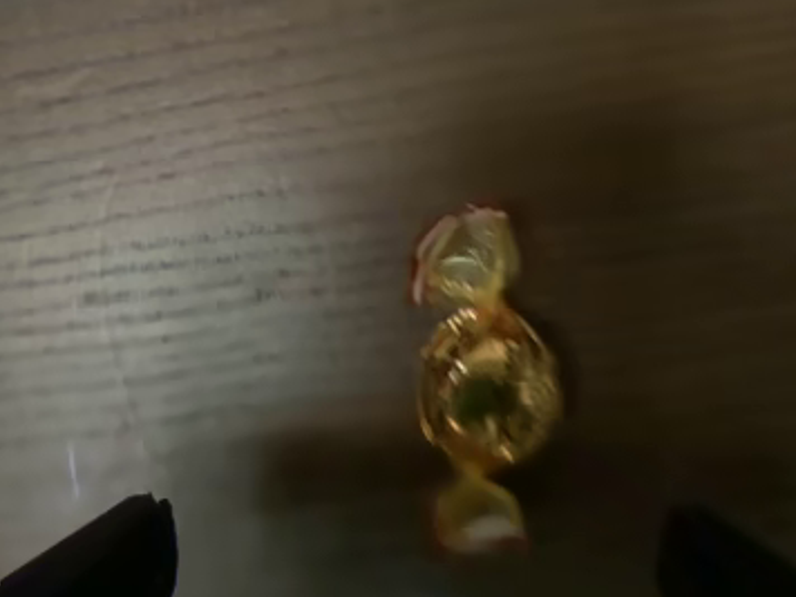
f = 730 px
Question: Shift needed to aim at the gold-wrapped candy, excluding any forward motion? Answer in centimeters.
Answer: right by 1.0 cm, up by 0.3 cm

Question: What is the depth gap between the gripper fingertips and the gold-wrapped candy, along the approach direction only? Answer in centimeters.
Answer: 2.1 cm

